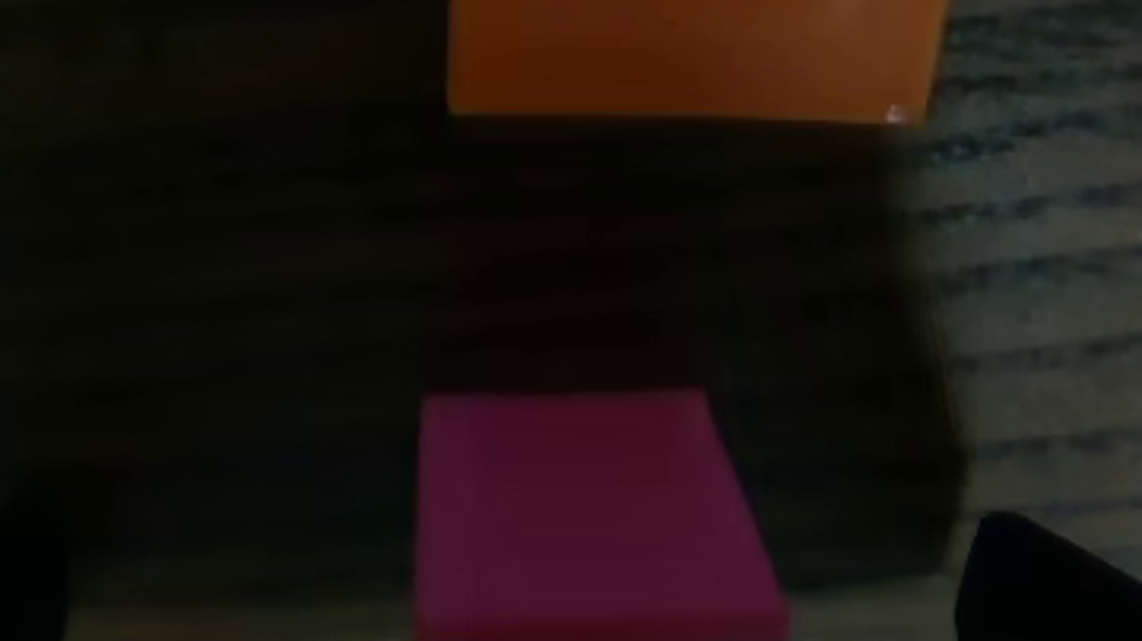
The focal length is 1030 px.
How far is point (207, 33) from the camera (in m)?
0.077
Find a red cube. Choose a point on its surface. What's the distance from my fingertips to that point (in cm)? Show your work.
Where the fingertips would meet: pixel (502, 575), depth: about 9.7 cm
Red cube: pixel (601, 610), depth: about 6.7 cm
Ahead = object depth - fingertip depth = 6.7 - 9.7 = -3.0 cm
Right of the fingertips: about 0.6 cm
Down from the fingertips: about -0.9 cm
Distance = sqrt(ahead^2 + right^2 + down^2) = sqrt((-3.0)^2 + 0.6^2 + (-0.9)^2) = 3.2 cm
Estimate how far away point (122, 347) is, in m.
0.088
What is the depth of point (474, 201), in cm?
8.4
